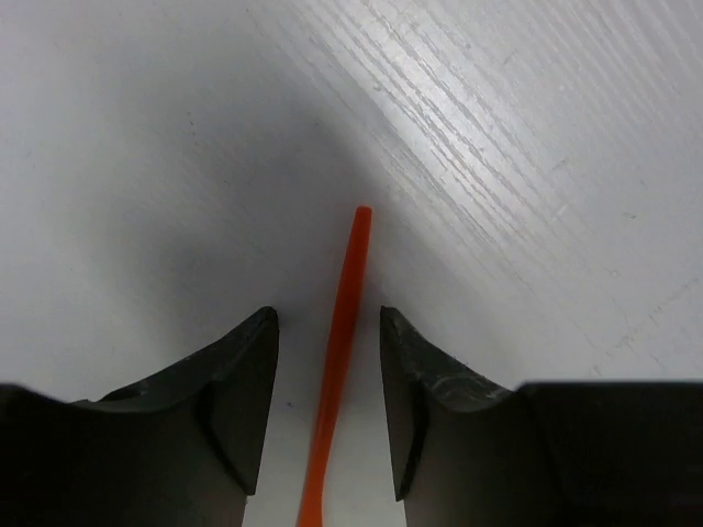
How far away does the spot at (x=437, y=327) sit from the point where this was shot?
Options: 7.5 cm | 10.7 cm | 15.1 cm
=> 15.1 cm
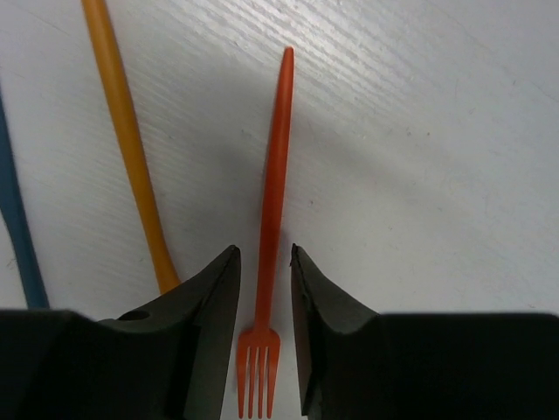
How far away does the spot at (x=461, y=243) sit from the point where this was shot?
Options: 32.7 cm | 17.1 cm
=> 17.1 cm
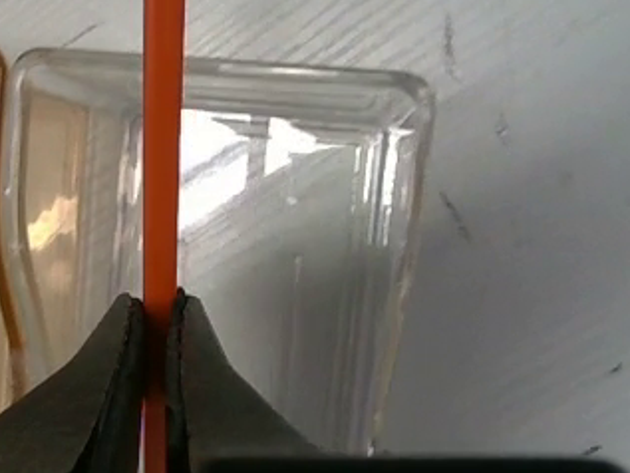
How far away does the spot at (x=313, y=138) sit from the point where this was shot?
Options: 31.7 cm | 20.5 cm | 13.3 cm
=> 20.5 cm
